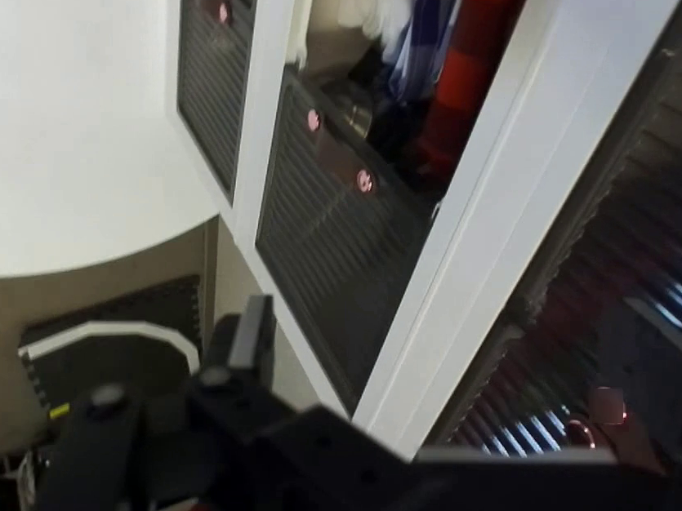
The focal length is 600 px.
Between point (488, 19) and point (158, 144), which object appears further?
point (158, 144)

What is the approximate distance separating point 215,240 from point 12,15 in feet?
4.255

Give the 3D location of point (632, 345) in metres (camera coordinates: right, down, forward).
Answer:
(0.070, 0.022, 0.148)

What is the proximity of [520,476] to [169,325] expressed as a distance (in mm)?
2110

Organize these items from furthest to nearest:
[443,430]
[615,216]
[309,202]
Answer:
[309,202] → [443,430] → [615,216]

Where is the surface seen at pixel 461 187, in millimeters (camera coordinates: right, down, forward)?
(62, -35, 310)

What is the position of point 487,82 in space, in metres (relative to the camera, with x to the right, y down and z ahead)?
(0.101, -0.121, 0.419)

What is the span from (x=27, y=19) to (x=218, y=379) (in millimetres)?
684

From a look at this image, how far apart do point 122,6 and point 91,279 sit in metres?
1.362

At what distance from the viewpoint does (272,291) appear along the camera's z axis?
1.867 feet

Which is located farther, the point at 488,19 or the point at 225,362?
the point at 488,19

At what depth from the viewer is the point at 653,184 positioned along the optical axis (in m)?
0.243

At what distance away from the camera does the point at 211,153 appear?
0.662 meters

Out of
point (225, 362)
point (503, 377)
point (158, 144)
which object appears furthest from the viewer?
point (158, 144)

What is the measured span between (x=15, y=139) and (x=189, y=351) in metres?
1.546

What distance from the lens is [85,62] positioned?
2.314ft

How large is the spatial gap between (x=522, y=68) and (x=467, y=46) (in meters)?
0.159

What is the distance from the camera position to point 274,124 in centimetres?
50.4

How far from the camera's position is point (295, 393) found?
1.592 metres

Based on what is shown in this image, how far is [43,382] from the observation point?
192.9 cm

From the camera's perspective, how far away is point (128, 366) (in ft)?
6.814

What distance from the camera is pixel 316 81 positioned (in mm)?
473

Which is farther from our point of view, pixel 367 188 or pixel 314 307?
pixel 314 307
